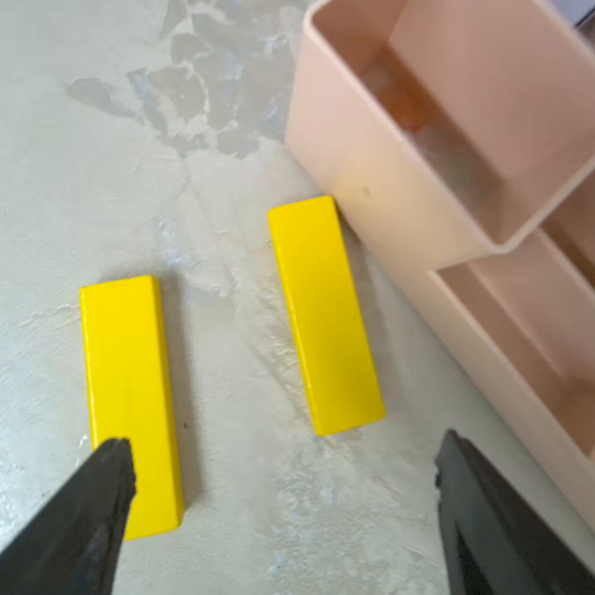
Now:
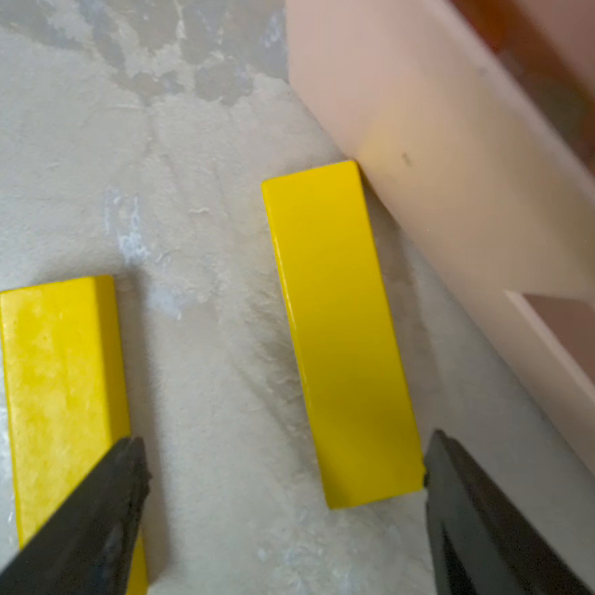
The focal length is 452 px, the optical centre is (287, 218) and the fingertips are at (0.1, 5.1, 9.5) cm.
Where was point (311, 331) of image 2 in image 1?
[303, 312]
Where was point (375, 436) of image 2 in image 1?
[348, 384]
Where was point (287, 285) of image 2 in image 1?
[285, 280]
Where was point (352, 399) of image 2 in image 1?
[331, 359]
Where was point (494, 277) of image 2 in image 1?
[419, 263]
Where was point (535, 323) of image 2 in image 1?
[446, 290]
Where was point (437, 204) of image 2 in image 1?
[385, 221]
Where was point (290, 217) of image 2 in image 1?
[287, 233]
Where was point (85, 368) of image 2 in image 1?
[144, 342]
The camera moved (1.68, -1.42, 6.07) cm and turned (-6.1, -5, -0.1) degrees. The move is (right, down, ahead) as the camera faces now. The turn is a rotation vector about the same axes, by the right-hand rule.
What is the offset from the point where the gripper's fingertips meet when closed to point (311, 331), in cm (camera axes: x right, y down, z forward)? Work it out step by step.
In image 1: (303, 312)
Lens distortion: small
Corrected for the turn = (303, 312) rotated by (6.1, 5, 0.1) degrees = (342, 263)
Parallax in y = 263 - 331 = -68 px
Pixels from centre = 263 - 218 = 45 px
Depth = (focal length · move down - pixels from centre · move ahead) / parallax = (452 · (-1.42) - 45 · 6.07) / (-68) = (-641.84 - 273.15) / (-68) = -914.99 / (-68) = 13.5 cm
Right of the camera ≈ 0.7 cm
Down from the camera ≈ 3.1 cm
Offset = (right, down, depth) - fingertips = (0.7, 3.1, 13.5) - (0.1, 5.1, 9.5) = (0.6, -2.0, 4.0) cm
Between the fingers? no
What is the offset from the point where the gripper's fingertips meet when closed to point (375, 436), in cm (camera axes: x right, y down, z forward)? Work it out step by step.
In image 1: (348, 384)
Lens distortion: small
Corrected for the turn = (348, 384) rotated by (6.1, 5, 0.1) degrees = (386, 333)
Parallax in y = 333 - 436 = -103 px
Pixels from centre = 333 - 218 = 115 px
Depth = (focal length · move down - pixels from centre · move ahead) / parallax = (452 · (-1.42) - 115 · 6.07) / (-103) = (-641.84 - 698.05) / (-103) = -1339.89 / (-103) = 13.0 cm
Right of the camera ≈ 2.6 cm
Down from the camera ≈ 5.8 cm
Offset = (right, down, depth) - fingertips = (2.6, 5.8, 13.0) - (0.1, 5.1, 9.5) = (2.5, 0.7, 3.5) cm
Between the fingers? no
